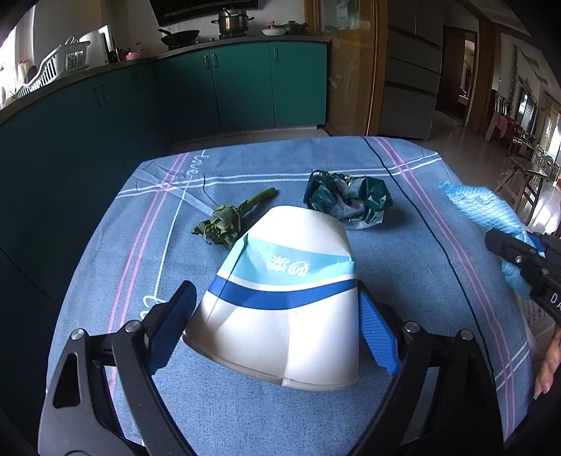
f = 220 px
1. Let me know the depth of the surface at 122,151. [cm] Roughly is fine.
83cm
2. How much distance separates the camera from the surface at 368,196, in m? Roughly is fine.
0.18m
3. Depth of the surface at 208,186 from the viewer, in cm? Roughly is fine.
27cm
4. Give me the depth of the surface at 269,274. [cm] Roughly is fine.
10cm
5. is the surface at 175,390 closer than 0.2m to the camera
yes
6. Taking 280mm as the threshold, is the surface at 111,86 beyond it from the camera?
yes
